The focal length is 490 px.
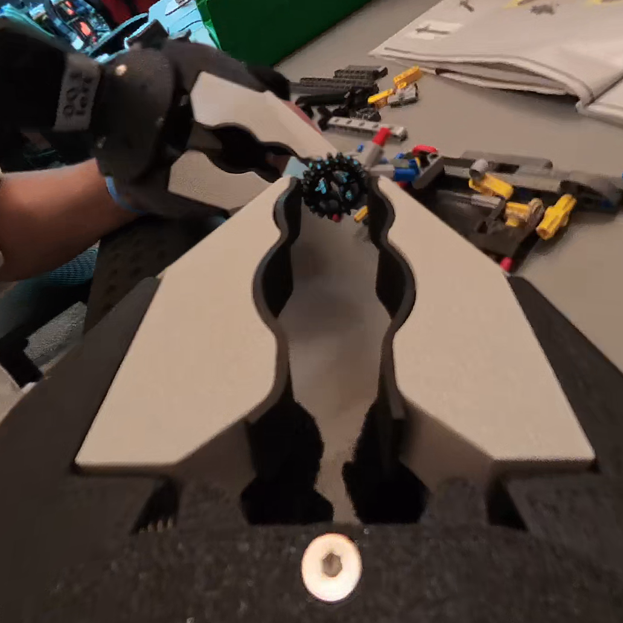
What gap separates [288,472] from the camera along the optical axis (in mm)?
215

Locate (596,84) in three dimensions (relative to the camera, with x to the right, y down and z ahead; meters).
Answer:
(0.156, -0.124, 0.238)

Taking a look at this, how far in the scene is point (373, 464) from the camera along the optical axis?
197 mm

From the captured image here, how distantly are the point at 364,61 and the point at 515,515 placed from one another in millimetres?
460

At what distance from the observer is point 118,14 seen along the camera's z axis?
2784mm

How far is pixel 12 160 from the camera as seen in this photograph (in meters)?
2.06

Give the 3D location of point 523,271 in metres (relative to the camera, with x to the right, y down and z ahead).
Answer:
(0.096, -0.020, 0.211)

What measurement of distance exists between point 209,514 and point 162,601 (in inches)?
0.41

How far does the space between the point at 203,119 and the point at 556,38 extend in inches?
8.83

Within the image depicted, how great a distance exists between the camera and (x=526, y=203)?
0.751 feet

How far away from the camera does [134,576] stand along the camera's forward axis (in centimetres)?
5.5

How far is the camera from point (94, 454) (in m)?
0.07

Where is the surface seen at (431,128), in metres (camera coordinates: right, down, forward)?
(0.084, -0.127, 0.312)

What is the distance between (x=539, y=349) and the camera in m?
0.08

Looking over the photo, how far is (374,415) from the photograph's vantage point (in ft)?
0.69
